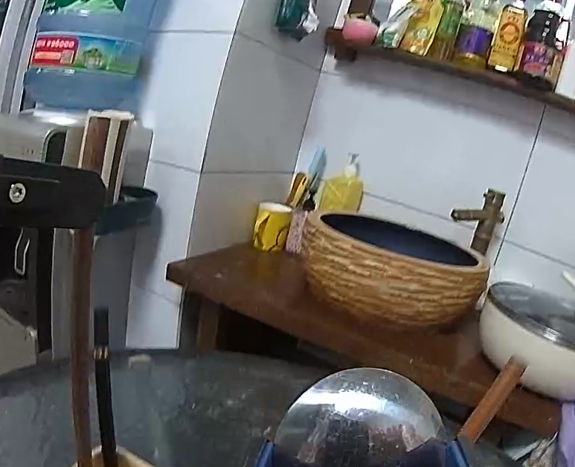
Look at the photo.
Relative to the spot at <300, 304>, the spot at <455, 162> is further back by 24.3 cm.
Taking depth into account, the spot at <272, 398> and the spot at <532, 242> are 80.4 cm apart.
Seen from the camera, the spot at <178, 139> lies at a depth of 96.6 cm.
